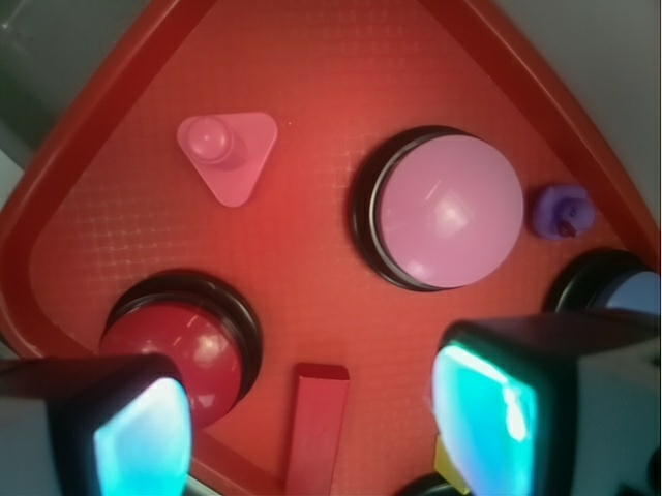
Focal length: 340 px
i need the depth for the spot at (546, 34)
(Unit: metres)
0.171 m.

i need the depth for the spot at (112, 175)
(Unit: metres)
0.166 m.

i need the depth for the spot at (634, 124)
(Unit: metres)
0.184 m.

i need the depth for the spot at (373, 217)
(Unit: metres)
0.158 m.

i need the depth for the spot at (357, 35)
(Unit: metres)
0.164 m.

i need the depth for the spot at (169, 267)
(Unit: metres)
0.176 m.

